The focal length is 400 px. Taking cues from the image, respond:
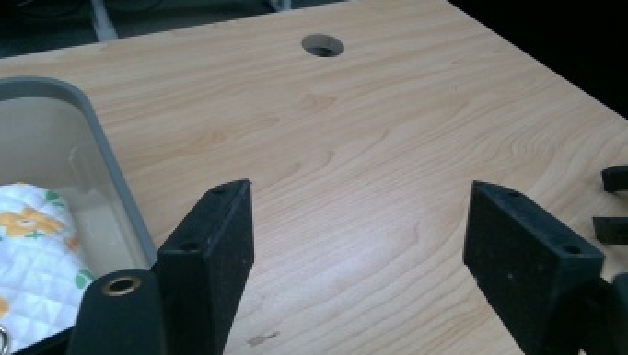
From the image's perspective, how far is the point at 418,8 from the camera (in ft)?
1.85

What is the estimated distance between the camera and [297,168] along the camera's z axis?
13.10 inches

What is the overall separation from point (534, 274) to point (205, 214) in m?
0.07

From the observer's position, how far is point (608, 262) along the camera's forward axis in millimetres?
307

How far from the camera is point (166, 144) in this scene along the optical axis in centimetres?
33.2

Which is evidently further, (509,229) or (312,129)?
(312,129)

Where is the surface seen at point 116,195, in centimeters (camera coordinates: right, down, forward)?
(-10.2, 1.0, 20.8)

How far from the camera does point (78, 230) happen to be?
266 mm

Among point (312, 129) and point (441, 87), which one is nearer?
point (312, 129)

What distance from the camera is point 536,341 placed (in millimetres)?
73

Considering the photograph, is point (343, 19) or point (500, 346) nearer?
point (500, 346)

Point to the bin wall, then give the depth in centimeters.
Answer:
[105,160], 19.9 centimeters

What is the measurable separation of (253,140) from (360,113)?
4.38 inches

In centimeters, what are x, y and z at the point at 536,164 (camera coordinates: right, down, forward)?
(21.2, -1.2, 37.4)

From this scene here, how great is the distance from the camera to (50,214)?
238 millimetres

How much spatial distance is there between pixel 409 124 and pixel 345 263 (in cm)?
17.4

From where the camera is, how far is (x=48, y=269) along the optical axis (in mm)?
204

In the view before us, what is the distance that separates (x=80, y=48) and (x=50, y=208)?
0.23 meters
